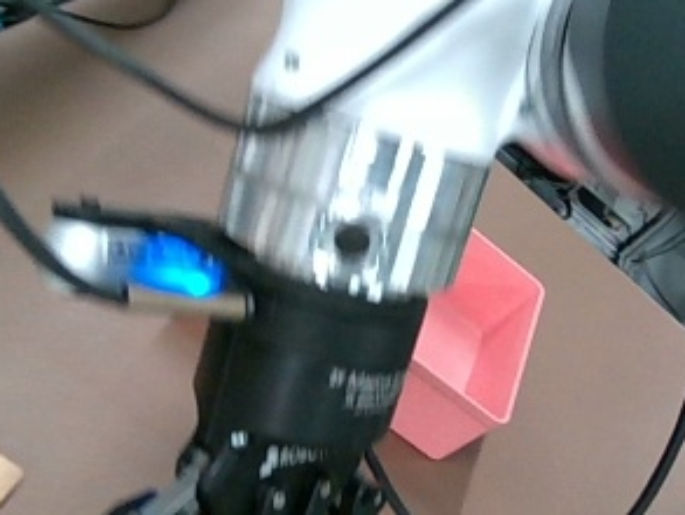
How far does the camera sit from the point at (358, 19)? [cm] 32.8
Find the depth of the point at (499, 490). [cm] 97.5
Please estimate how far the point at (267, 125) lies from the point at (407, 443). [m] 0.651
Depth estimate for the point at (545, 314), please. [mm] 1257
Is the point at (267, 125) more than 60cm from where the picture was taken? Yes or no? No
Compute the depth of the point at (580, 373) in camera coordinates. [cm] 121.4
